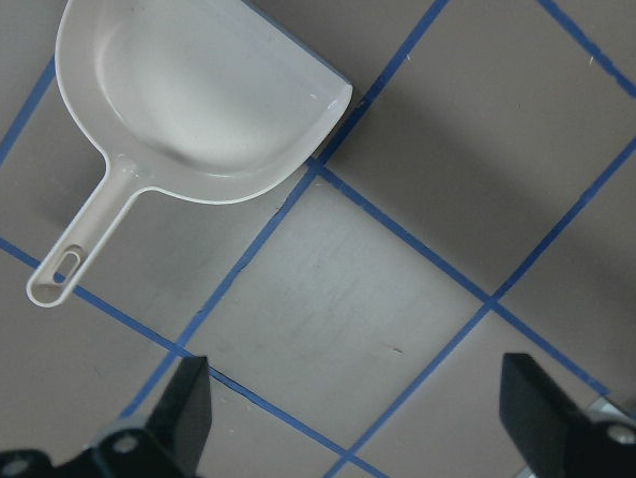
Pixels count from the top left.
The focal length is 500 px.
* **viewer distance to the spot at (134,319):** 20 in
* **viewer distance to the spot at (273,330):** 21 in
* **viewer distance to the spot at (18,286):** 19 in
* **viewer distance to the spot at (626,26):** 18 in
